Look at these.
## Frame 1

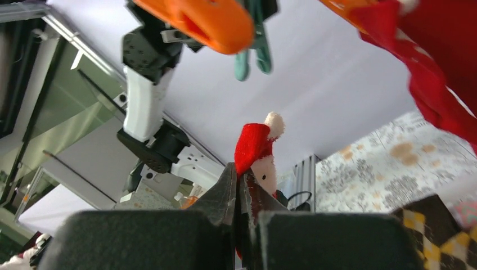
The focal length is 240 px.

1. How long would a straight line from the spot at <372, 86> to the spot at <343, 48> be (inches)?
5.1
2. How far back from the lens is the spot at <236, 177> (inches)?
4.6
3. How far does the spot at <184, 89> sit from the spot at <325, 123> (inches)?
18.2
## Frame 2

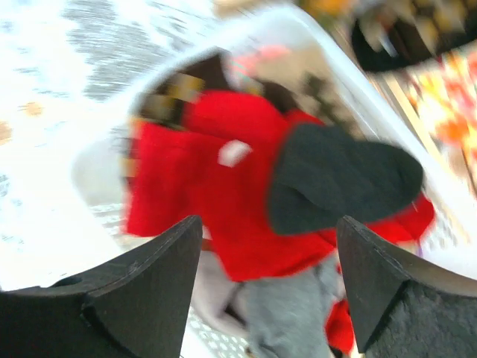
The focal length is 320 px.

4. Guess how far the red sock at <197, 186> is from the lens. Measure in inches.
9.4
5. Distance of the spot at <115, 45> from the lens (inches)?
14.7
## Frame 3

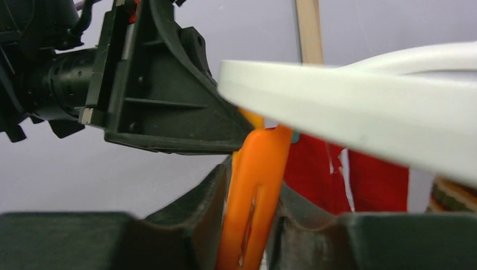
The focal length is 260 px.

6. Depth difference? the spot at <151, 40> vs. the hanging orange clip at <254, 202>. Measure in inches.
2.7
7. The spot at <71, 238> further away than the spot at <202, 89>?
no
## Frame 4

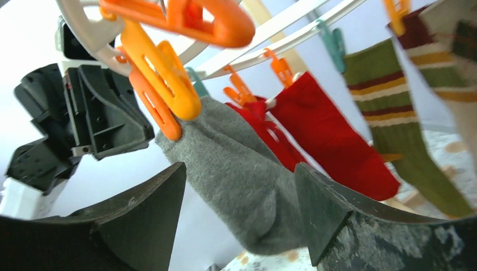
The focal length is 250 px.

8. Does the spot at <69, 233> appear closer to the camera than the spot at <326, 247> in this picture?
yes
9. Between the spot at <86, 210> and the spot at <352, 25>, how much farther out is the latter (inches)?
22.8
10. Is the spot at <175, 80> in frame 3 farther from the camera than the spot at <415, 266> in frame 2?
yes
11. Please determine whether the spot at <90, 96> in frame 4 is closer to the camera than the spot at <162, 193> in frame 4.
no
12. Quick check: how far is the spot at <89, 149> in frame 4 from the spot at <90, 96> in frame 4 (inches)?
2.2
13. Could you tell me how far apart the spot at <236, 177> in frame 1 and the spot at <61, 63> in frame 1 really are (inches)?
136.1
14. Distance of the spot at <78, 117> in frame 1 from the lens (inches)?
123.9
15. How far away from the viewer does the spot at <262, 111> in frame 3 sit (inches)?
3.3
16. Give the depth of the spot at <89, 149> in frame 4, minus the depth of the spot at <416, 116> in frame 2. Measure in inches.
-4.1
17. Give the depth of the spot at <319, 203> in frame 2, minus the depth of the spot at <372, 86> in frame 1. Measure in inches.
-15.3
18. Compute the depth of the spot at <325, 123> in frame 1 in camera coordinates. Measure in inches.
28.7
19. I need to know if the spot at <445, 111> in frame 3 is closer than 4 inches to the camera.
yes
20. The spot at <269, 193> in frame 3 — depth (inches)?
3.7
